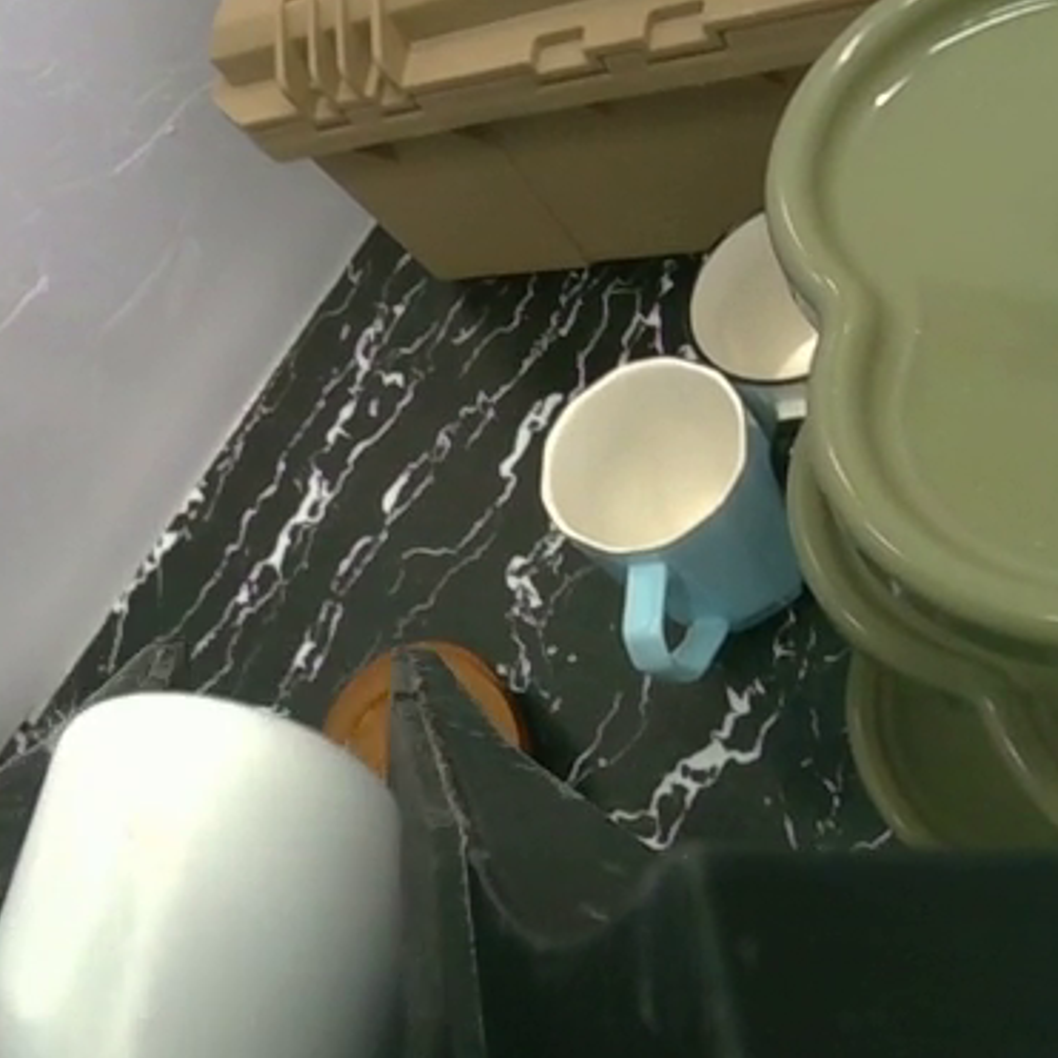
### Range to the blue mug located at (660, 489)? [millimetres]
454 mm

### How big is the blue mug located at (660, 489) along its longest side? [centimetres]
11.4 cm

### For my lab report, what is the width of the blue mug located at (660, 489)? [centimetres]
7.1 cm

